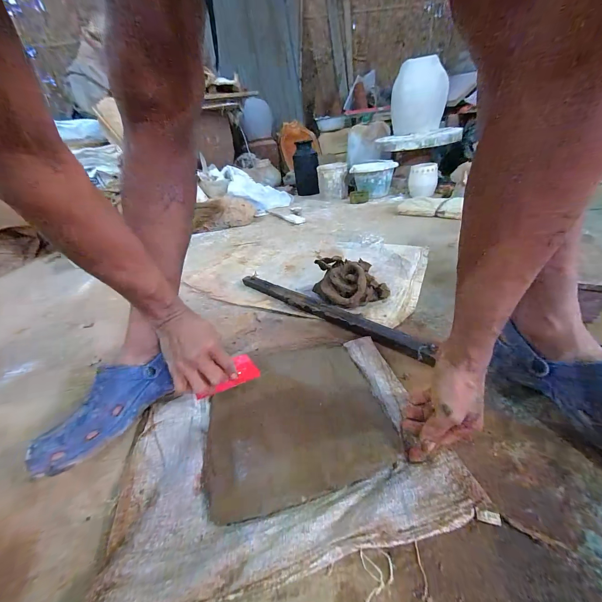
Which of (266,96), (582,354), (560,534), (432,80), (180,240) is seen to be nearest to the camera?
(560,534)

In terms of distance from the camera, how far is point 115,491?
1.193ft

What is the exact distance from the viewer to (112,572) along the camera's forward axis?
282mm

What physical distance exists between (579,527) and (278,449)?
0.330 meters

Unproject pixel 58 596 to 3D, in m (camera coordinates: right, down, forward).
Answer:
(-0.258, 0.315, 0.294)

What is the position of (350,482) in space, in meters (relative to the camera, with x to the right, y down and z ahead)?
(0.059, 0.219, 0.332)

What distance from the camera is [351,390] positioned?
43.8 centimetres

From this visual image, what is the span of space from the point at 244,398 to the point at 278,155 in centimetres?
218.3

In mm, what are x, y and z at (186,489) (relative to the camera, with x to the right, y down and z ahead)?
(-146, 240, 350)

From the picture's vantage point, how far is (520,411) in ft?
1.254

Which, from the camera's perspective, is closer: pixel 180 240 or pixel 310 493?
pixel 310 493

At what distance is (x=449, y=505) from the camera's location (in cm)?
30.0

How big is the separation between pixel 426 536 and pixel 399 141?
1686 millimetres

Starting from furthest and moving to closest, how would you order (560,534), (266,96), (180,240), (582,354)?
(266,96) → (180,240) → (582,354) → (560,534)

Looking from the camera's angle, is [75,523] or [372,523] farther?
[75,523]

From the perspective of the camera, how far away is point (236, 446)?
391 mm

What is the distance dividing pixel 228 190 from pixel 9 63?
1.355m

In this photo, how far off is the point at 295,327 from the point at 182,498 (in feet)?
1.183

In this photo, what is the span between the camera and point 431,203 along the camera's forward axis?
1.150 m

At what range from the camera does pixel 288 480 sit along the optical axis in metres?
0.349

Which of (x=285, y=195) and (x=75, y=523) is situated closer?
(x=75, y=523)

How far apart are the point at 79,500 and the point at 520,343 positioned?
64.6 centimetres

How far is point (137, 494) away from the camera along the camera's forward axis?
355mm
